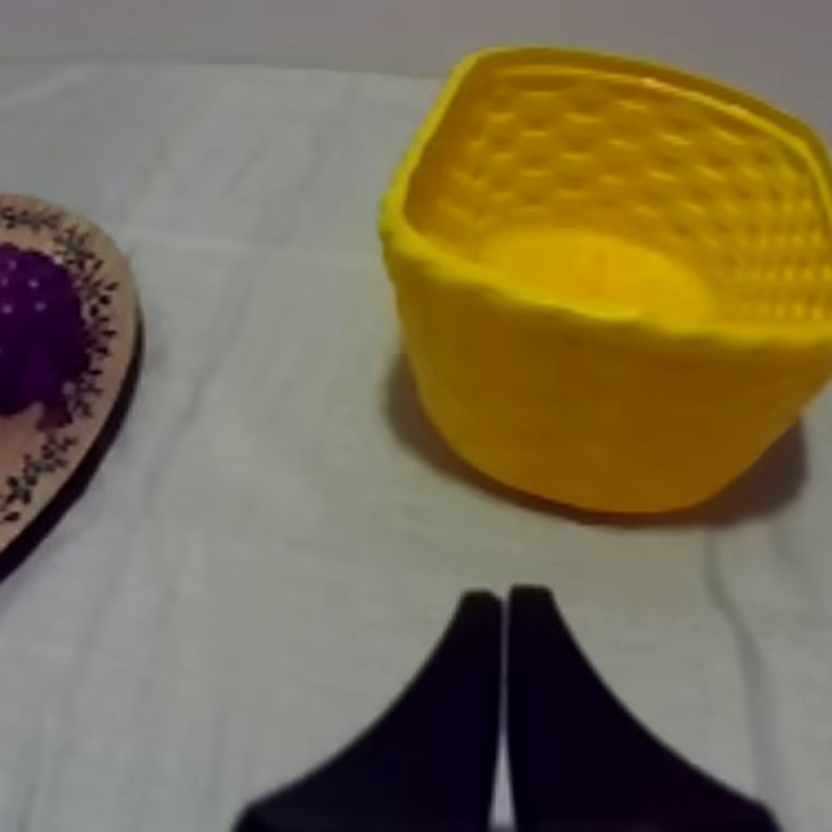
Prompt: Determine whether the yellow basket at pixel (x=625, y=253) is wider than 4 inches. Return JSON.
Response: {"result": true}

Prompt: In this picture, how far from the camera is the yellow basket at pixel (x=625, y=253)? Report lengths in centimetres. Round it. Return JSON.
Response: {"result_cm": 47}

